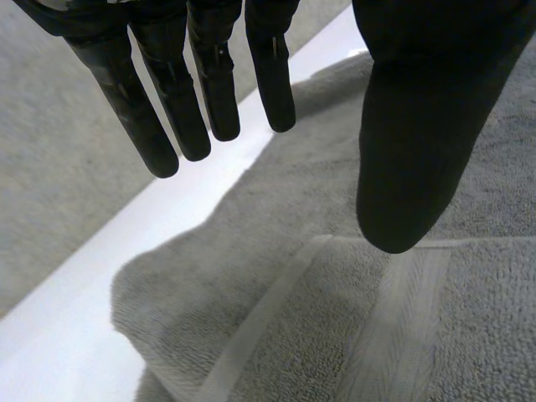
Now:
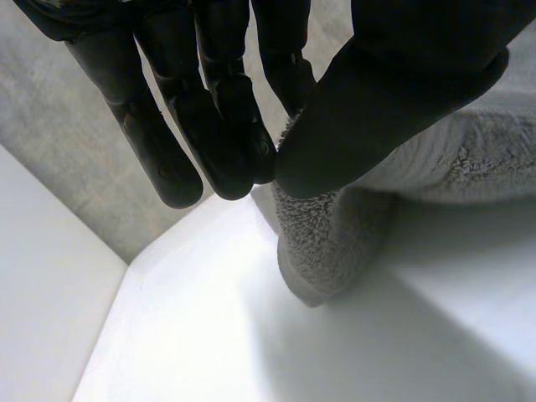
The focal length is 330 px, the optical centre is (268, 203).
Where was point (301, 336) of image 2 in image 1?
out of view
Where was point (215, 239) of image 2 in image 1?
[79, 323]
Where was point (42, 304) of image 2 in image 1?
out of view
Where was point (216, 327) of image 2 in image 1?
out of view
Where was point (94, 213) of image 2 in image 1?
out of view
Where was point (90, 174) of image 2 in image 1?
out of view
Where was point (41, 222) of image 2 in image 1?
out of view
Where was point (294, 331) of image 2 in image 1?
out of view
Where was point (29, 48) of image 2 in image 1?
out of view
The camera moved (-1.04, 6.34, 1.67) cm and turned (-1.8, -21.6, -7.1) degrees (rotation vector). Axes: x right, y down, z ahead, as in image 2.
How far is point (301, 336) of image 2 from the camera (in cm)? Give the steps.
Match in image 1: out of view, so can't triangulate
Depth ~ 19.4 cm
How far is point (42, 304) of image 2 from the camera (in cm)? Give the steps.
Match in image 1: out of view, so can't triangulate
Depth ~ 38.7 cm
